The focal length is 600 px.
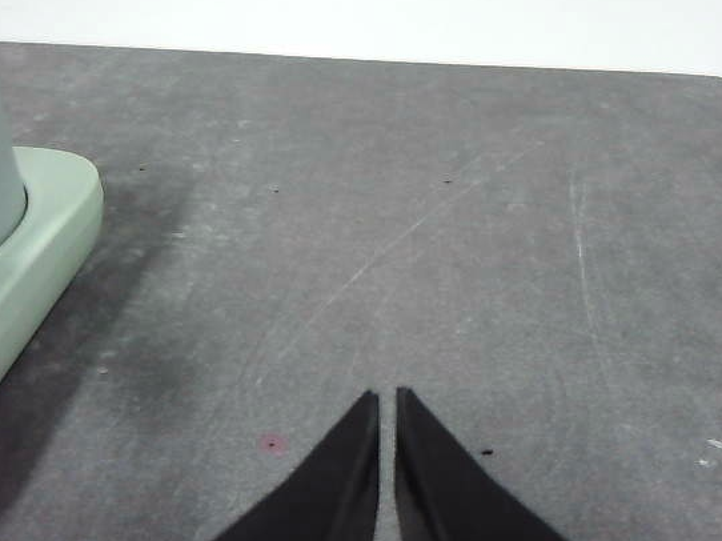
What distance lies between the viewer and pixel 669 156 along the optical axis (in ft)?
1.625

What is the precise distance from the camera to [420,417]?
4.18 inches

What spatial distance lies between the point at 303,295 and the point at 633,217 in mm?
241

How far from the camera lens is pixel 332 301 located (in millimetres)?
327

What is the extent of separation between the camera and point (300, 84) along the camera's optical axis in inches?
23.60

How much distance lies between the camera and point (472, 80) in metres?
0.634

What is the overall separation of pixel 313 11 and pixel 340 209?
34.3cm

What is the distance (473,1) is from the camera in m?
0.634

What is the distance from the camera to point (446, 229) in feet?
1.278

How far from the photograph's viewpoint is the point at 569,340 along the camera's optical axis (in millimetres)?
307

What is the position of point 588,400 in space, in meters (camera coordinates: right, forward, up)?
(0.105, 0.274, -0.060)

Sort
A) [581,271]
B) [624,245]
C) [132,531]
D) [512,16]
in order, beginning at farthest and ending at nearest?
[512,16] → [624,245] → [581,271] → [132,531]

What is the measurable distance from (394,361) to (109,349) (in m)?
0.136

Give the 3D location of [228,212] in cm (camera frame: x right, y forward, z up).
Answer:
(-8.7, 39.8, 3.8)

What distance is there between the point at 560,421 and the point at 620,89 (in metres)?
0.482

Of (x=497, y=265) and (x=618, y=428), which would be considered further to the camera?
(x=497, y=265)

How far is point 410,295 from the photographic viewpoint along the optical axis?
1.093ft

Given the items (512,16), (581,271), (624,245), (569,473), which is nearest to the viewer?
(569,473)

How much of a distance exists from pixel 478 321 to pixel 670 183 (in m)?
0.243

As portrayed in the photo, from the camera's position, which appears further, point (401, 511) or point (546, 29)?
point (546, 29)

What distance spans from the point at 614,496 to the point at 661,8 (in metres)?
0.578

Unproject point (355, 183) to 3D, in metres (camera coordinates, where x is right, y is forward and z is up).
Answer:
(-0.004, 0.437, 0.064)

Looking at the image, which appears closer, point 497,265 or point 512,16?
point 497,265
